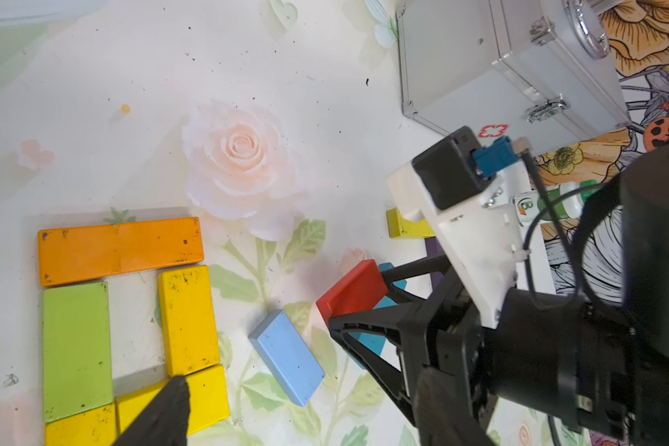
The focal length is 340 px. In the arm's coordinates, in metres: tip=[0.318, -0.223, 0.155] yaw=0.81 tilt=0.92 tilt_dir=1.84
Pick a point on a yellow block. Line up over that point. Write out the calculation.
Yellow block: pixel (188, 320)
Going straight down, the gripper lands at: (181, 351)
Gap right in the picture ≈ 0.003 m
Gap up in the picture ≈ 0.017 m
Picture right, in the arm's axes = (cos(yaw), sin(yaw)) = (cos(0.81), sin(0.81)) = (0.689, 0.724)
Picture up, in the arm's axes = (-sin(yaw), cos(yaw)) = (-0.724, 0.689)
Move = gap right · picture right + gap up · picture up = 0.003 · (0.689, 0.724) + 0.017 · (-0.724, 0.689) = (-0.010, 0.014) m
Target = tip + move = (0.318, -0.223) + (-0.010, 0.014) = (0.308, -0.209) m
Length of the move = √((-0.010)² + 0.014²) = 0.017 m
Lined up before the move (within 0.02 m)? 0.017 < 0.02, so yes
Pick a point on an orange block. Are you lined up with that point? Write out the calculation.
Orange block: pixel (118, 250)
Going straight down, the gripper lands at: (181, 351)
Gap right in the picture ≈ -0.040 m
Gap up in the picture ≈ 0.054 m
Picture right, in the arm's axes = (cos(yaw), sin(yaw)) = (cos(0.81), sin(0.81)) = (0.689, 0.724)
Picture up, in the arm's axes = (-sin(yaw), cos(yaw)) = (-0.724, 0.689)
Move = gap right · picture right + gap up · picture up = -0.040 · (0.689, 0.724) + 0.054 · (-0.724, 0.689) = (-0.067, 0.008) m
Target = tip + move = (0.318, -0.223) + (-0.067, 0.008) = (0.251, -0.215) m
Length of the move = √((-0.067)² + 0.008²) = 0.067 m
Lined up (within 0.02 m)? 0.067 ≥ 0.02, so no
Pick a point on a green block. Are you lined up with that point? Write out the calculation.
Green block: pixel (76, 350)
Going straight down, the gripper lands at: (181, 351)
Gap right in the picture ≈ -0.054 m
Gap up in the picture ≈ 0.004 m
Picture right, in the arm's axes = (cos(yaw), sin(yaw)) = (cos(0.81), sin(0.81)) = (0.689, 0.724)
Picture up, in the arm's axes = (-sin(yaw), cos(yaw)) = (-0.724, 0.689)
Move = gap right · picture right + gap up · picture up = -0.054 · (0.689, 0.724) + 0.004 · (-0.724, 0.689) = (-0.040, -0.036) m
Target = tip + move = (0.318, -0.223) + (-0.040, -0.036) = (0.278, -0.259) m
Length of the move = √((-0.040)² + (-0.036)²) = 0.054 m
Lined up (within 0.02 m)? 0.054 ≥ 0.02, so no
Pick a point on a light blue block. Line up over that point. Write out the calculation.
Light blue block: pixel (285, 355)
Going straight down, the gripper lands at: (181, 351)
Gap right in the picture ≈ 0.073 m
Gap up in the picture ≈ -0.007 m
Picture right, in the arm's axes = (cos(yaw), sin(yaw)) = (cos(0.81), sin(0.81)) = (0.689, 0.724)
Picture up, in the arm's axes = (-sin(yaw), cos(yaw)) = (-0.724, 0.689)
Move = gap right · picture right + gap up · picture up = 0.073 · (0.689, 0.724) + (-0.007) · (-0.724, 0.689) = (0.055, 0.048) m
Target = tip + move = (0.318, -0.223) + (0.055, 0.048) = (0.373, -0.175) m
Length of the move = √(0.055² + 0.048²) = 0.073 m
Lined up before the move (within 0.02 m)? 0.073 ≥ 0.02, so no
